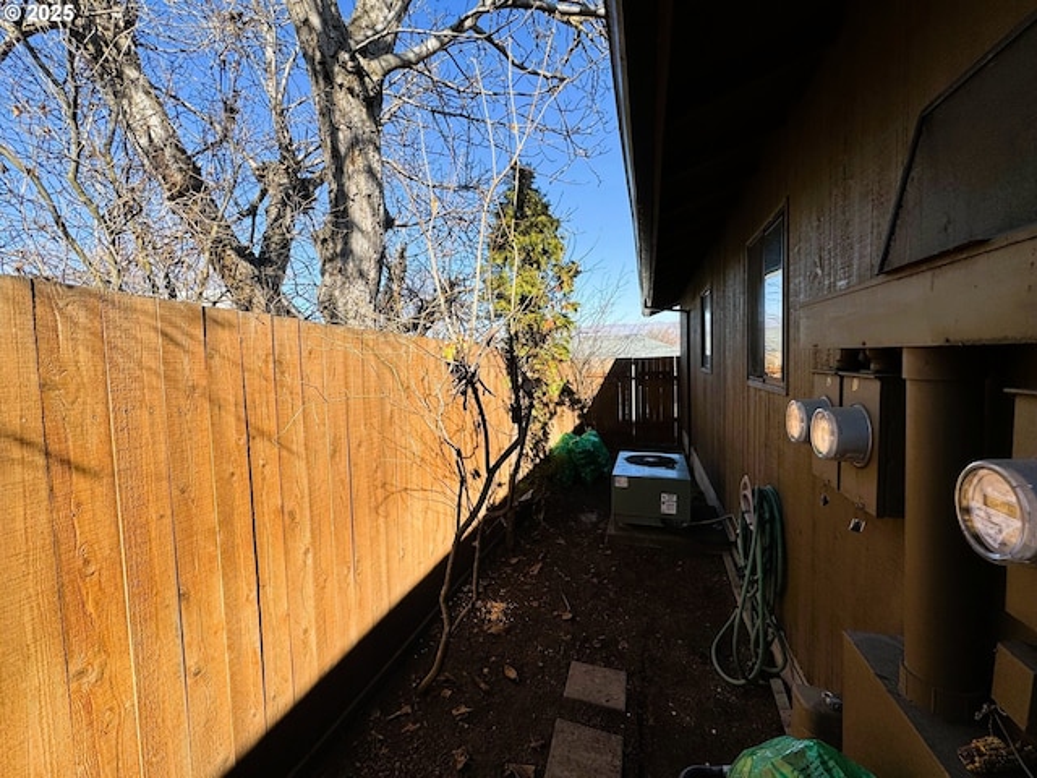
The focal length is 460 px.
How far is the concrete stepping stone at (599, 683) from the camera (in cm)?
253.9
